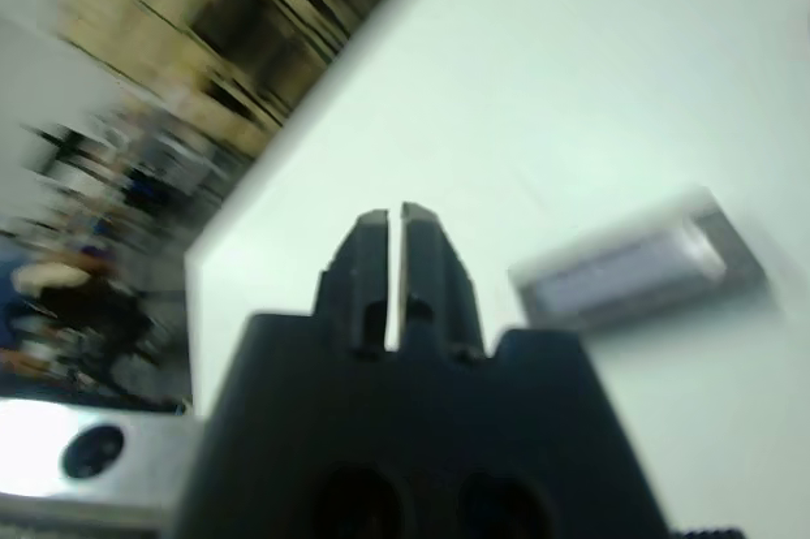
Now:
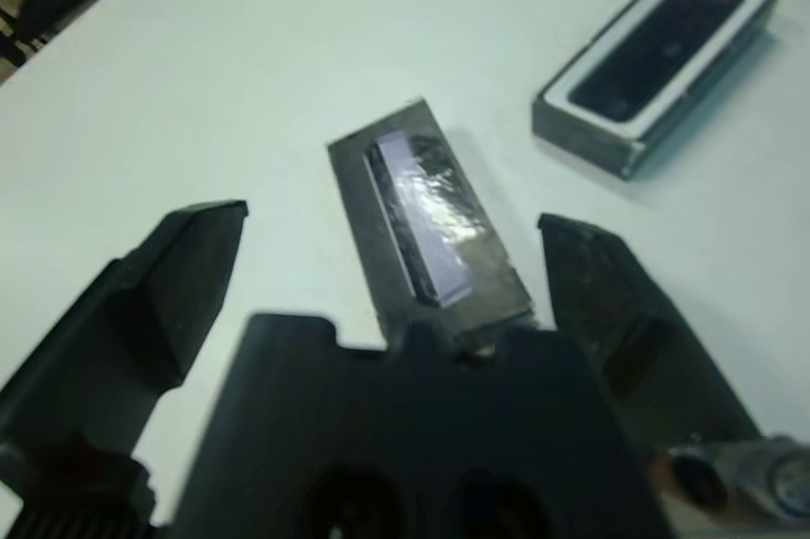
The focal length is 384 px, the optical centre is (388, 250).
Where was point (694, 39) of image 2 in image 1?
out of view
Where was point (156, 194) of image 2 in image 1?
[460, 167]
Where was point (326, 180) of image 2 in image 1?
[613, 124]
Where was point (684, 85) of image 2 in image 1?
out of view
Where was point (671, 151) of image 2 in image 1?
out of view
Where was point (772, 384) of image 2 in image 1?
out of view
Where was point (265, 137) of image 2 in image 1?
[542, 107]
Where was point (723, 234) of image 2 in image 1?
out of view
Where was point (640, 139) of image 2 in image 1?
out of view
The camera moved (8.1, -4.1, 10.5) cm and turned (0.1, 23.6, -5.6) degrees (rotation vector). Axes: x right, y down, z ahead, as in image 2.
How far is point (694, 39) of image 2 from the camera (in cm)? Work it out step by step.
Match in image 1: out of view, so can't triangulate
Depth by eye ≈ 15.7 cm
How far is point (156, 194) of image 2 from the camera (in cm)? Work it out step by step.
Match in image 1: (460, 167)
Lens distortion: small
Without the rotation = (460, 167) rotated by (-0.1, -23.6, 5.6) degrees = (308, 167)
Disparity in x = 308 − 156 = 152 px
Pixels from centre = 308 − 388 = -80 px
Depth = (focal length × move right − pixels from centre × move ahead) / disparity = (384 × 8.1 − (-80) × 10.5) / 152 = (3110.4 − (-840)) / 152 = 3950.4 / 152 = 26.0 cm
